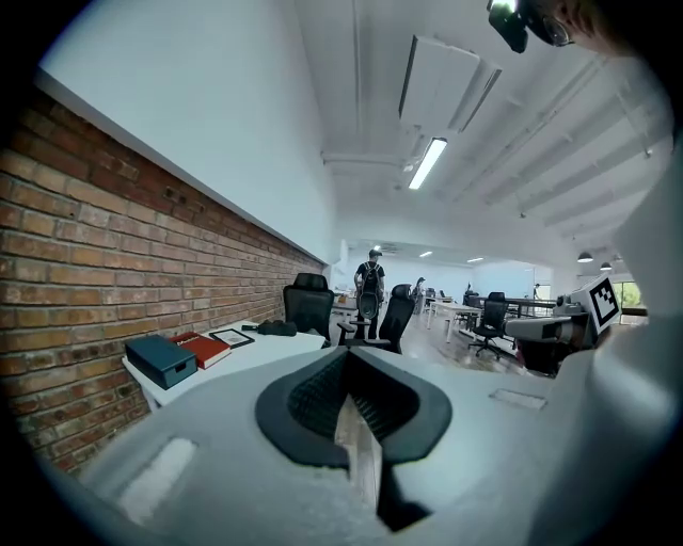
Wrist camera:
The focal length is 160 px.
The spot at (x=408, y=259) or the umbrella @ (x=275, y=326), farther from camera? The spot at (x=408, y=259) is farther.
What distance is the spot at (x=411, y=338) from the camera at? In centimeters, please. It's 323.6 cm away.
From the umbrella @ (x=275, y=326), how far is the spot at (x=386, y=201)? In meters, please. 3.594 m or so.
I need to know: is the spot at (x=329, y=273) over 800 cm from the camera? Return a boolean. false
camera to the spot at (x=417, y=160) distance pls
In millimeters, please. 1799 mm, roughly.
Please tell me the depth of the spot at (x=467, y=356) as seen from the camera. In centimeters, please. Maybe 221.1 cm.
